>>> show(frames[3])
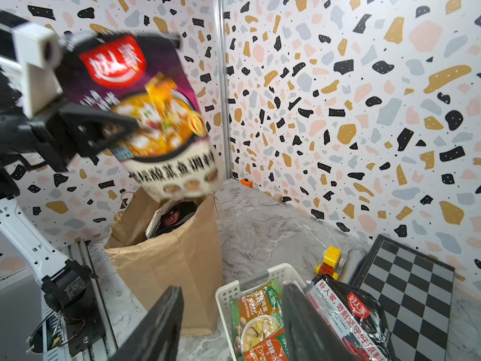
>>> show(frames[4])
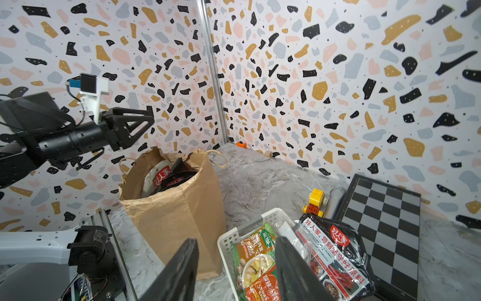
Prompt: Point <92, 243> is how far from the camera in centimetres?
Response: 43.8 centimetres

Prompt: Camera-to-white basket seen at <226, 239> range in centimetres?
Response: 46.1 centimetres

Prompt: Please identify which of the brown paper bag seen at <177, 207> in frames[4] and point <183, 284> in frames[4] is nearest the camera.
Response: Point <183, 284> in frames[4]

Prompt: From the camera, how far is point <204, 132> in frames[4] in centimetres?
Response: 101.1 centimetres

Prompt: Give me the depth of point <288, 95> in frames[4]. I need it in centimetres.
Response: 71.7 centimetres

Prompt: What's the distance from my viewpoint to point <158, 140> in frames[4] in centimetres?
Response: 84.1 centimetres

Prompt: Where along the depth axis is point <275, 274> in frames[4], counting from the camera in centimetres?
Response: 36.9 centimetres

